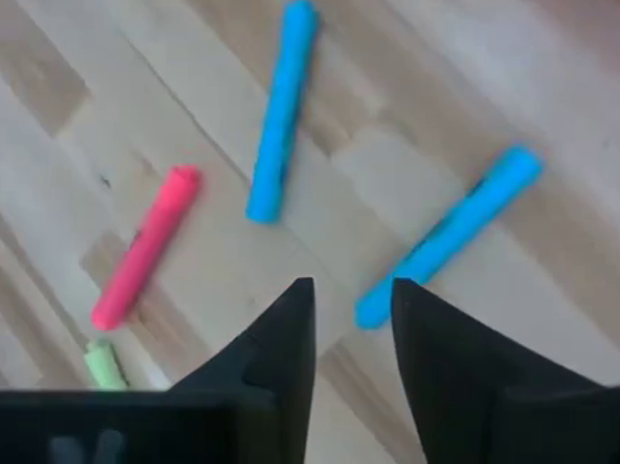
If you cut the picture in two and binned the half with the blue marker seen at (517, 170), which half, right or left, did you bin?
right

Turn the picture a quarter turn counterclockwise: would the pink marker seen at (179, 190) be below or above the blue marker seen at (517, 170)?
below

